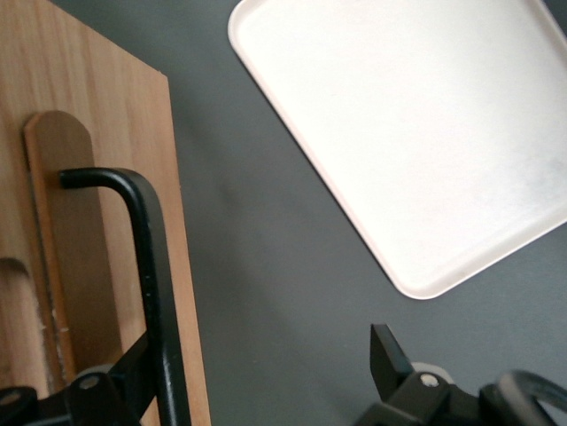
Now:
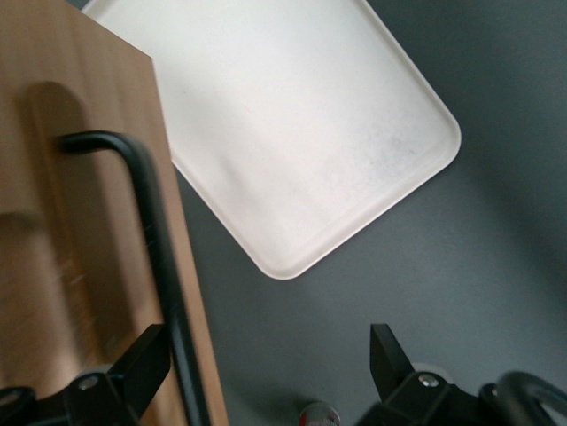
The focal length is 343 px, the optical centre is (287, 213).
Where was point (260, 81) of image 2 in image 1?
[419, 90]
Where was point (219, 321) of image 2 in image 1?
[339, 338]
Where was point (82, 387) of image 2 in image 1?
on the gripper
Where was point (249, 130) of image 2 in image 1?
[401, 140]
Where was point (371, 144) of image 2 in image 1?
[530, 164]
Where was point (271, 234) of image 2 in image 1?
[410, 250]
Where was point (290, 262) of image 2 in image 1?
[427, 281]
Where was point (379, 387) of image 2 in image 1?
on the gripper
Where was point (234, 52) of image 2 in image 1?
[395, 59]
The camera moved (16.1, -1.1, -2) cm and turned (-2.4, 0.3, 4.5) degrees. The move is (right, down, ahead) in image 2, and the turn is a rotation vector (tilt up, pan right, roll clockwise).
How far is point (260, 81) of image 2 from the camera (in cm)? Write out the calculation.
Match in image 1: (419, 90)
Lens distortion: small
Without the rotation = (419, 90) rotated by (2.4, -0.3, -4.5) degrees = (408, 64)
Shift in x = 408 - 260 = 148 px
Pixels from centre = 408 - 287 = 121 px
Depth = (focal length * move right - pixels from centre * move ahead) / shift = (343 * 16.1 - 121 * (-2)) / 148 = (5522.3 - (-242)) / 148 = 5764.3 / 148 = 38.9 cm
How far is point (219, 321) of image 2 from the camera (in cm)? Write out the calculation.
Match in image 1: (339, 338)
Lens distortion: small
Without the rotation = (339, 338) rotated by (2.4, -0.3, -4.5) degrees = (345, 318)
Shift in x = 345 - 219 = 126 px
Pixels from centre = 345 - 287 = 58 px
Depth = (focal length * move right - pixels from centre * move ahead) / shift = (343 * 16.1 - 58 * (-2)) / 126 = (5522.3 - (-116)) / 126 = 5638.3 / 126 = 44.7 cm
